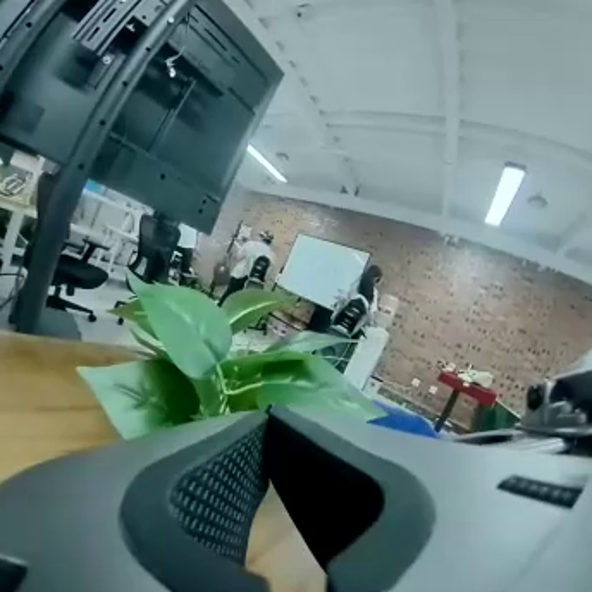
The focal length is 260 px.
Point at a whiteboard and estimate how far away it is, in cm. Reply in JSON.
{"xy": [320, 271], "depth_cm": 356.0}
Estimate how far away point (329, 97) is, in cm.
229.9
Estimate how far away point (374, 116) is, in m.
2.291
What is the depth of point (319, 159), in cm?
330.2
